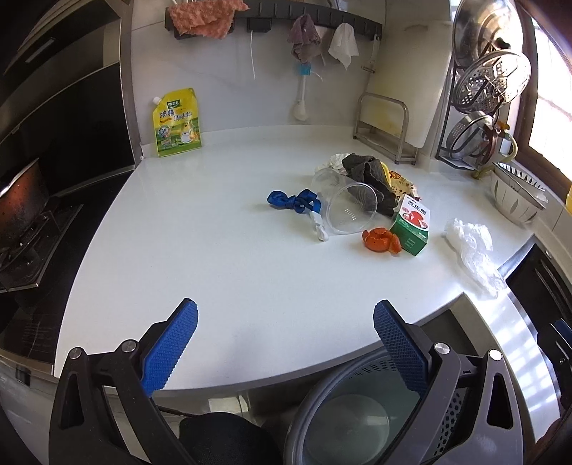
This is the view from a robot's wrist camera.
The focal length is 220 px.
direct distance the yellow pouch at (177, 123)–the blue strap at (291, 201) = 16.7 inches
spatial distance the green-and-white carton at (410, 227) to the surface at (216, 88) = 22.1 inches
depth reading for the blue strap at (291, 201) = 12.0 inches
